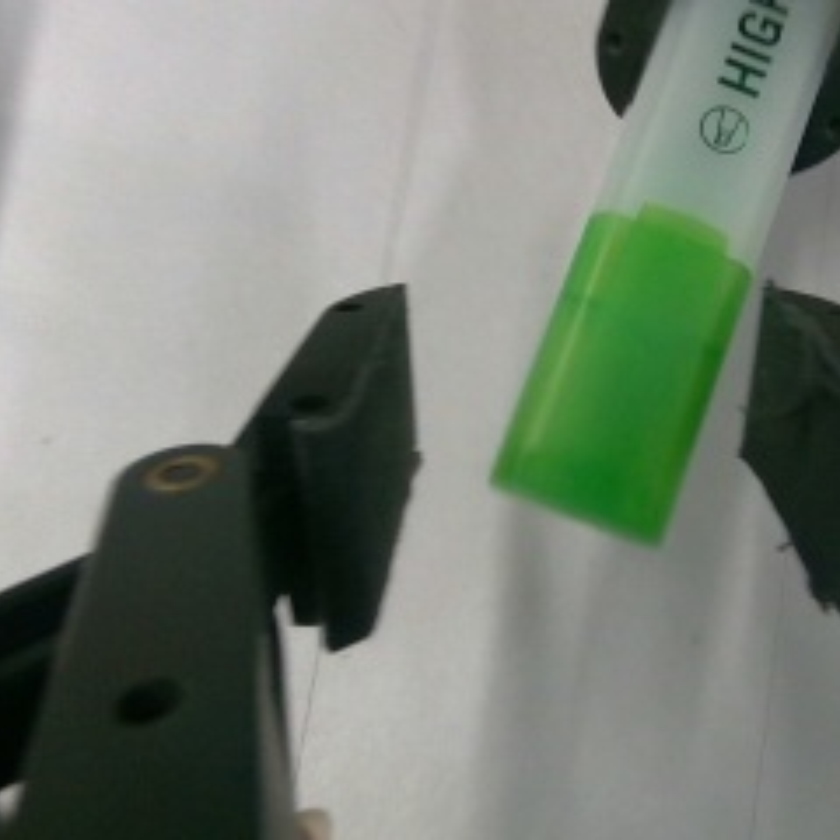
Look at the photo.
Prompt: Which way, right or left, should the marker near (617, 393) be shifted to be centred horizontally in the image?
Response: left

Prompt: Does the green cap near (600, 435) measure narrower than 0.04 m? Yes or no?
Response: yes

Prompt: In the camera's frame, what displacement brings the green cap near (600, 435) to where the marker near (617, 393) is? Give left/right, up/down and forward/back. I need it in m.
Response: right by 0.002, then up by 0.005, then forward by 0.000

